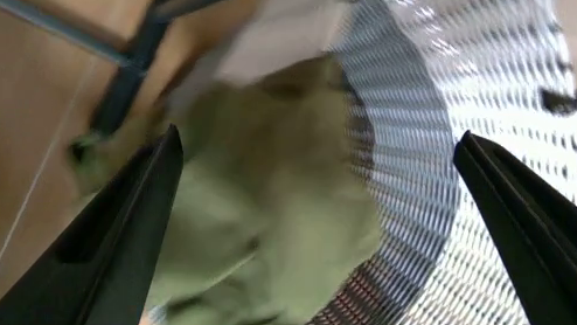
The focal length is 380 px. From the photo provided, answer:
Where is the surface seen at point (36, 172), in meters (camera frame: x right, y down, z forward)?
(-0.347, 0.014, 0.522)

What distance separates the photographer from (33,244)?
1.815ft

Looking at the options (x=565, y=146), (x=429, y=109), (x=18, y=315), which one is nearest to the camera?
(x=18, y=315)

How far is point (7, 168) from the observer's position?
50.6 cm

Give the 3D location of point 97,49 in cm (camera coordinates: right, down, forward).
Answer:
(-25.7, -15.2, 51.1)

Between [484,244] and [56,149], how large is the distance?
579 millimetres

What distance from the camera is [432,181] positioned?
0.518 metres

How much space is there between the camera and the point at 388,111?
1.744ft

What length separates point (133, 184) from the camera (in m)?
0.134

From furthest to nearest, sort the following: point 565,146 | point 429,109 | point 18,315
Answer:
point 429,109, point 565,146, point 18,315

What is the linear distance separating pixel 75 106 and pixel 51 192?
0.128 meters

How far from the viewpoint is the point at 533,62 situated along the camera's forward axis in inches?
13.05

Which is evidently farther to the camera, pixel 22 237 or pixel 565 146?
pixel 22 237

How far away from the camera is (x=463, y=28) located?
0.362 meters

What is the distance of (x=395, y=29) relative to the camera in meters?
0.419

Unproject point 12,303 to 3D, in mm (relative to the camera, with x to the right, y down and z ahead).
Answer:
(-66, 34, 91)

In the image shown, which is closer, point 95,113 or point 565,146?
point 565,146

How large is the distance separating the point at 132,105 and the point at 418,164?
1.382 feet

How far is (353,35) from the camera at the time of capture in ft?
1.565

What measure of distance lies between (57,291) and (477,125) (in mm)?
432

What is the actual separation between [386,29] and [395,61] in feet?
0.138

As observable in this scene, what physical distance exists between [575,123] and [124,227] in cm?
37.6

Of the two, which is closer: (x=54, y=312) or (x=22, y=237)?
(x=54, y=312)
